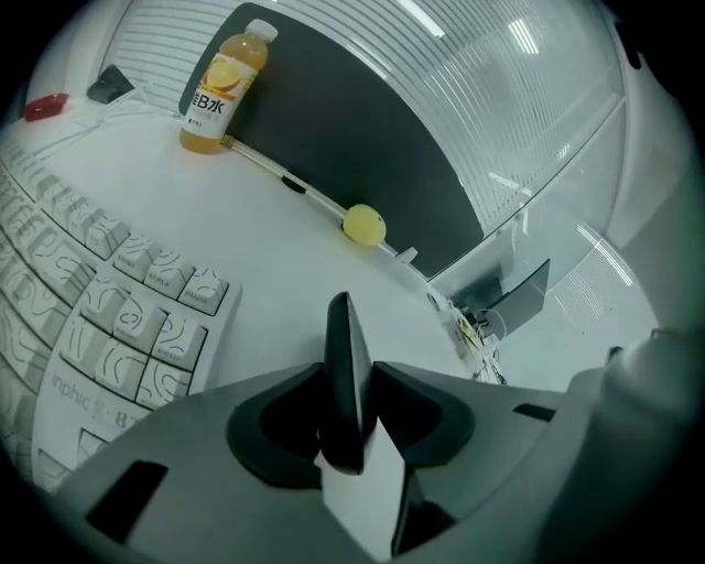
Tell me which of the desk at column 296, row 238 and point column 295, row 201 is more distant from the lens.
point column 295, row 201
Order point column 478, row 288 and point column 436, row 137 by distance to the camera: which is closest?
point column 436, row 137
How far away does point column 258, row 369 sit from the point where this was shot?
87 mm
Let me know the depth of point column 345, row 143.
242 mm
